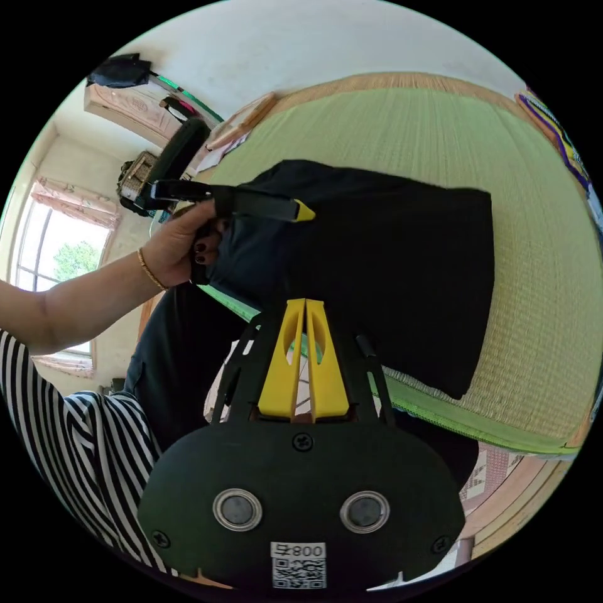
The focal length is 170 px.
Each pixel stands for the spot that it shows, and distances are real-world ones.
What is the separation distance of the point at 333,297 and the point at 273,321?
0.10 meters

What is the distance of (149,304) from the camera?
6.897 feet

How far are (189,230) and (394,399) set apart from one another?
0.26 m

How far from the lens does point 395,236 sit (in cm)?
15.7

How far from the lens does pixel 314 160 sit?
258mm

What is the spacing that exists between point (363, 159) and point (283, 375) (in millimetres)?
313

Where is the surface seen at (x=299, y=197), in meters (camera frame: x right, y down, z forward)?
(-0.004, -0.167, 0.235)

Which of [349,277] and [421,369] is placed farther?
[349,277]

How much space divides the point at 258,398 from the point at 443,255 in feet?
0.60

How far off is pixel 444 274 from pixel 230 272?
278mm

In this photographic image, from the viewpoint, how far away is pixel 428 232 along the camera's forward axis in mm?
140

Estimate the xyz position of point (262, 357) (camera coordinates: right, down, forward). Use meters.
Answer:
(-0.019, 0.023, 0.078)

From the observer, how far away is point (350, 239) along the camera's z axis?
0.18 metres

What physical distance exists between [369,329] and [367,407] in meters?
0.10

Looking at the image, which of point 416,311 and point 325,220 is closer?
point 416,311

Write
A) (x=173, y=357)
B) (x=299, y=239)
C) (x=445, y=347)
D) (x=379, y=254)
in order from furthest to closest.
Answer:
(x=173, y=357) → (x=299, y=239) → (x=379, y=254) → (x=445, y=347)

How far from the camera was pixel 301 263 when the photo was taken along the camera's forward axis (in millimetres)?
206

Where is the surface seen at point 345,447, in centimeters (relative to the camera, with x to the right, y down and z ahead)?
(1.3, 4.2, 4.3)

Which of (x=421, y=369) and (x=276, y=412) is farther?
(x=421, y=369)

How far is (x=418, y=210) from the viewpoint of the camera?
14.8 cm

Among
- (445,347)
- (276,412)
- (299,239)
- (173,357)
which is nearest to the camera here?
(276,412)

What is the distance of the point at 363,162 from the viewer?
20.6 centimetres

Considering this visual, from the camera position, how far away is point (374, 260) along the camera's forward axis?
0.16m
